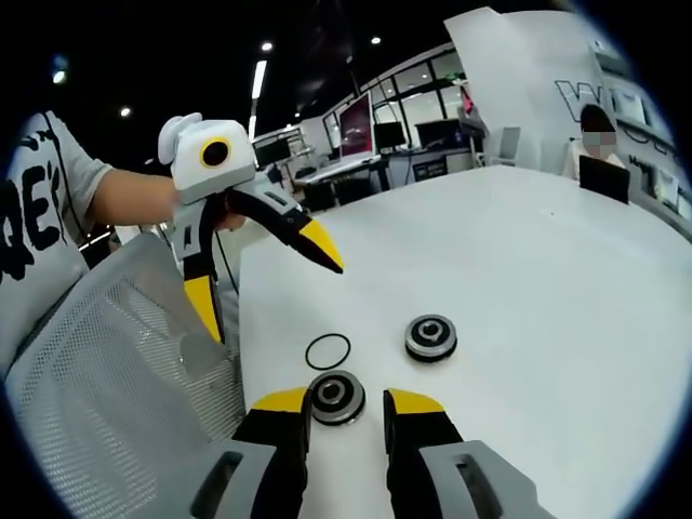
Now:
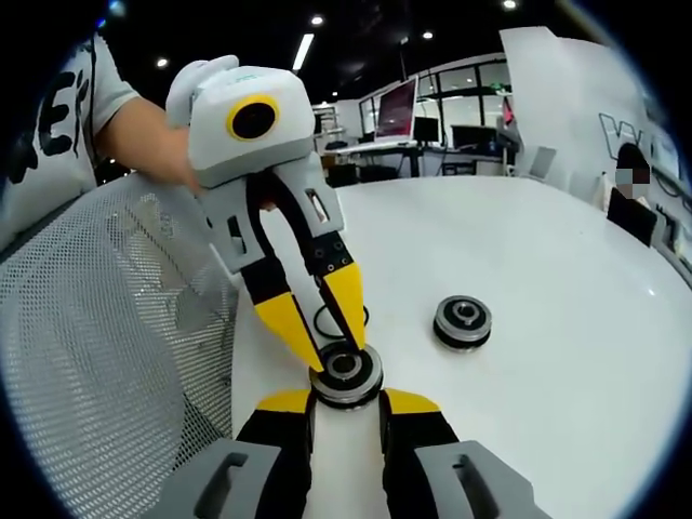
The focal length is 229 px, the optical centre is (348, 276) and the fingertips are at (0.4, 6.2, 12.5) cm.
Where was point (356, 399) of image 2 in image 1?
[343, 417]
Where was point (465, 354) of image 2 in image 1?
[437, 365]
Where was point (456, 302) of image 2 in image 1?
[421, 323]
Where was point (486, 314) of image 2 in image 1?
[449, 328]
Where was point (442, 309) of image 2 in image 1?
[410, 332]
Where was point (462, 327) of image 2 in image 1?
[429, 344]
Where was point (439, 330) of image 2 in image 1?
[410, 350]
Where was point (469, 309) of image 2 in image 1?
[433, 327]
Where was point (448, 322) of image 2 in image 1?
[415, 343]
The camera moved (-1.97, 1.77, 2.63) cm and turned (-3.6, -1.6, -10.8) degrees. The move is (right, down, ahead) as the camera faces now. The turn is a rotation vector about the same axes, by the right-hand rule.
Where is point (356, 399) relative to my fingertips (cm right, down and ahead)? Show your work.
Match in image 1: (343, 417)
Lens distortion: too large to triangulate
Estimated depth ≈ 10.7 cm
Right of the camera ≈ 0.4 cm
Down from the camera ≈ 6.4 cm
Offset = (right, down, depth) - fingertips = (0.4, 6.4, 10.7) - (0.4, 6.2, 12.5) = (0.0, 0.2, -1.8) cm
Would the fingertips close on that exact spot? yes
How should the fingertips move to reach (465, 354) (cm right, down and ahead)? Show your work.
Match in image 1: (437, 365)
Lens distortion: too large to triangulate
Estimated depth ≈ 13.5 cm
Right of the camera ≈ 8.0 cm
Down from the camera ≈ 5.3 cm
Offset = (right, down, depth) - fingertips = (8.0, 5.3, 13.5) - (0.4, 6.2, 12.5) = (7.6, -0.9, 1.0) cm
Would the fingertips close on that exact spot? no
